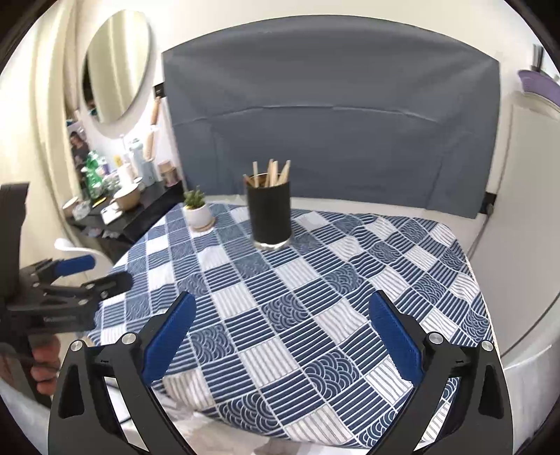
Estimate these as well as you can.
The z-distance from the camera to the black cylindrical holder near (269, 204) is 47.3 centimeters.
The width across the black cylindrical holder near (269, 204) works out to 9.6 centimeters.
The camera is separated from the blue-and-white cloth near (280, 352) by 31.9 centimeters.
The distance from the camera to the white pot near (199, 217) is 59.7 centimeters.
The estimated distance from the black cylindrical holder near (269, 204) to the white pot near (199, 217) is 24.5 centimeters.
